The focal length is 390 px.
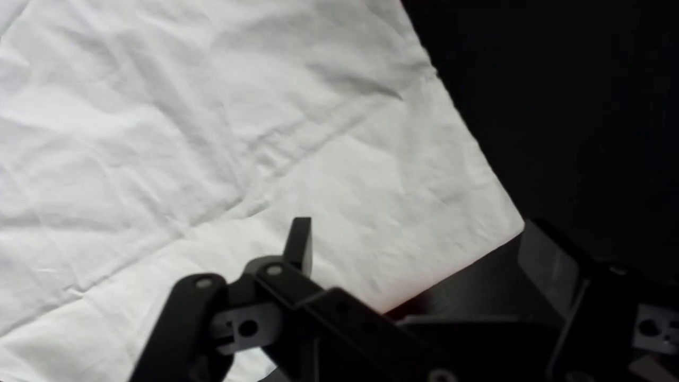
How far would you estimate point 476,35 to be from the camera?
9.14 inches

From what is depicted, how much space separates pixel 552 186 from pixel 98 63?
309mm

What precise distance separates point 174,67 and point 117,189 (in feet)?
0.330

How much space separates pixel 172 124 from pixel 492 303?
0.262 metres

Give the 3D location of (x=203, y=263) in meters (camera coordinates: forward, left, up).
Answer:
(0.295, 0.104, -0.054)

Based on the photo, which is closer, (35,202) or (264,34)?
(264,34)

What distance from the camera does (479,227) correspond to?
0.269 meters

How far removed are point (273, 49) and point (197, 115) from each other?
68 mm

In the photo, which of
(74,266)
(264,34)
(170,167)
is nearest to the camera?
(264,34)

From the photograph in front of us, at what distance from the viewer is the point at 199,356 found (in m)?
0.083

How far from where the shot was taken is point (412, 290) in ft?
0.947

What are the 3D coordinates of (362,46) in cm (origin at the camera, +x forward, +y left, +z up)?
(23.8, -1.3, 8.9)

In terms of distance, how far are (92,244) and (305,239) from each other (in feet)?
0.793

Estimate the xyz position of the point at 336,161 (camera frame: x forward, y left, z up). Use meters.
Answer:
(0.261, 0.004, 0.021)

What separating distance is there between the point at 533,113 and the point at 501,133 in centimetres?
2.2

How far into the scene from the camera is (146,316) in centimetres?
31.5

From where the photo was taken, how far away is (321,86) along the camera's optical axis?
0.247m

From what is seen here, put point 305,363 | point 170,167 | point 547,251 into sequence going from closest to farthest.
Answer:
point 305,363 < point 547,251 < point 170,167

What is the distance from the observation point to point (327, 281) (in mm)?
291

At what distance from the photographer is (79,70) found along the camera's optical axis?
10.16 inches

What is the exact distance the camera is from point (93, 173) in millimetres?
280

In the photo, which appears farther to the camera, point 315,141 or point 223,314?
point 315,141

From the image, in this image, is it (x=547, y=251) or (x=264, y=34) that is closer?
(x=547, y=251)
